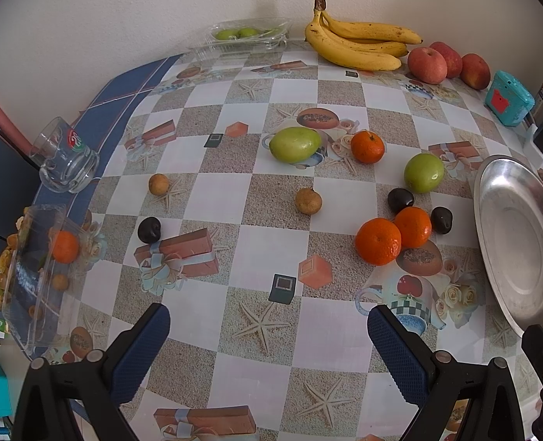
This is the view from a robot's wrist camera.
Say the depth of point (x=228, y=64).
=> 0.382 m
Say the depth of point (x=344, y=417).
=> 0.142 m
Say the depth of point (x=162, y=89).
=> 0.376 m
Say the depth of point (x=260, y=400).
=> 0.159 m
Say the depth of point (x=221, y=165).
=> 0.269 m
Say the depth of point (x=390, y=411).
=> 0.137 m
